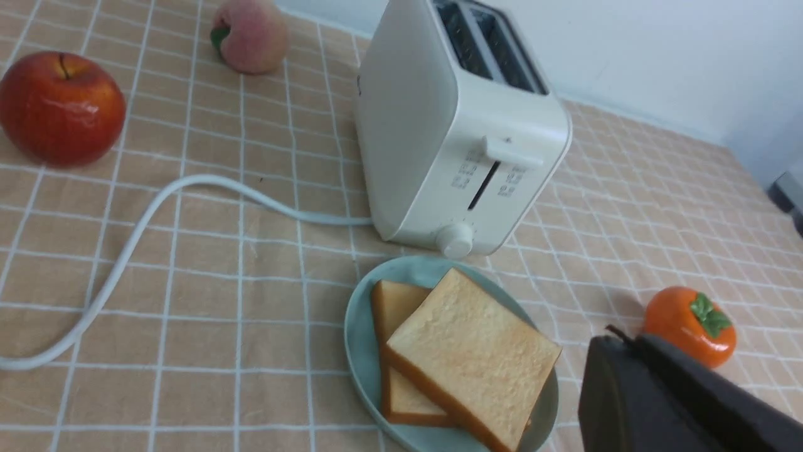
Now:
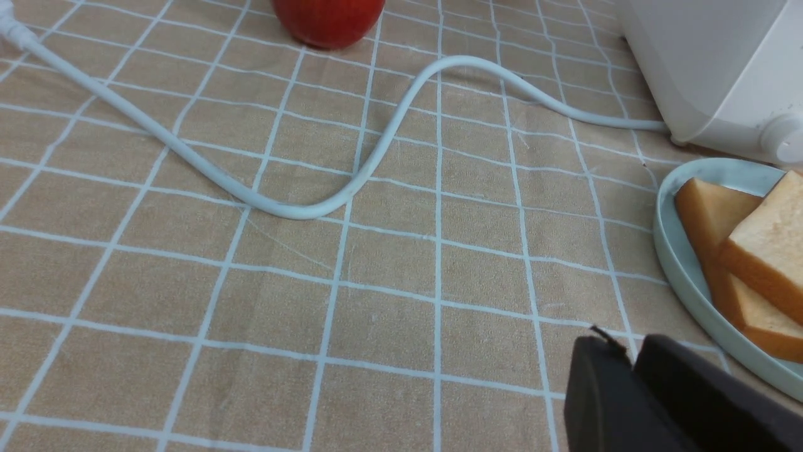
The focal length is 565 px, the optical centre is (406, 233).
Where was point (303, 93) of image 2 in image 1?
[39, 224]
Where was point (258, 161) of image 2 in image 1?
out of view
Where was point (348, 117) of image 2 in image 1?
[83, 246]
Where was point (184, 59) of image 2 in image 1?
out of view
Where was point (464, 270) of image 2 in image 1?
[180, 393]
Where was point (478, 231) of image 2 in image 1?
[198, 351]
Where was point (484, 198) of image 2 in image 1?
[208, 316]
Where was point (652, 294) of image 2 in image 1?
[337, 386]
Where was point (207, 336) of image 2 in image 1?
out of view
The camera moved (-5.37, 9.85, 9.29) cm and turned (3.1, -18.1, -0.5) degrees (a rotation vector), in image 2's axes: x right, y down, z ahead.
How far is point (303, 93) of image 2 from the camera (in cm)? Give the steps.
Match in image 1: (39, 224)
Lens distortion: small
With the camera's turn undone = (39, 224) rotated by (-3.1, 18.1, 0.5) degrees = (255, 252)
Parallax in y = 252 - 93 = 159 px
Pixels from centre = 252 - 233 = 19 px
Depth = (focal length * move down - pixels from centre * move ahead) / parallax = (565 * 9.85 - 19 * 9.29) / 159 = (5565.25 - 176.51) / 159 = 5388.74 / 159 = 33.9 cm
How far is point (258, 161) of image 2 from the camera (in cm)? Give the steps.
Match in image 1: out of view, so can't triangulate
Depth by eye ~ 28.5 cm
